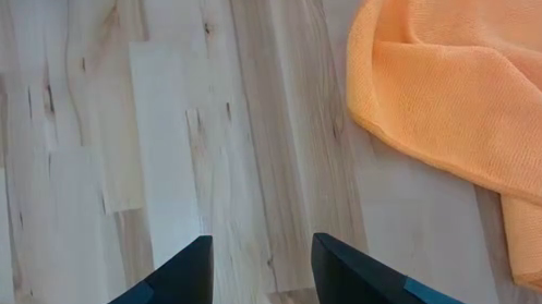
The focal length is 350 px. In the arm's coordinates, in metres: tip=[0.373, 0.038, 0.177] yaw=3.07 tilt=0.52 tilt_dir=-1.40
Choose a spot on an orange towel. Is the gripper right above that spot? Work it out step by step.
Orange towel: pixel (466, 109)
Going straight down, the gripper lands at: (271, 247)
Gap right in the picture ≈ 0.149 m
Gap up in the picture ≈ 0.102 m
Picture right, in the arm's axes = (cos(yaw), sin(yaw)) = (cos(3.07), sin(3.07)) = (-0.997, 0.072)
Picture up, in the arm's axes = (-sin(yaw), cos(yaw)) = (-0.072, -0.997)
Move = gap right · picture right + gap up · picture up = 0.149 · (-0.997, 0.072) + 0.102 · (-0.072, -0.997) = (-0.156, -0.091) m
Target = tip + move = (0.373, 0.038) + (-0.156, -0.091) = (0.217, -0.053) m
Distance to move = √((-0.156)² + (-0.091)²) = 0.181 m
Lined up (within 0.02 m)? 0.181 ≥ 0.02, so no
